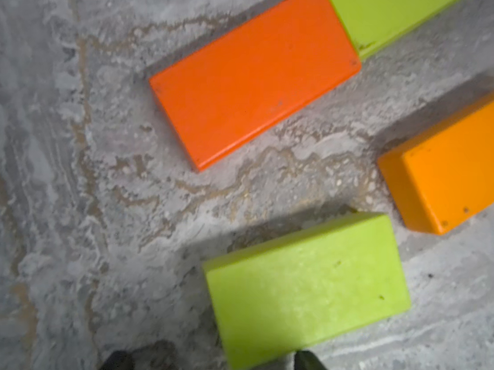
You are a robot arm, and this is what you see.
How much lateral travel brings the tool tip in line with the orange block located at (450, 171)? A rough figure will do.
Right by 7 centimeters
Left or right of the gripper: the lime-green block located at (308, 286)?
Right
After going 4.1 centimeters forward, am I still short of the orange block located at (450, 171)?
Nope
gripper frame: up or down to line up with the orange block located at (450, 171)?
Up
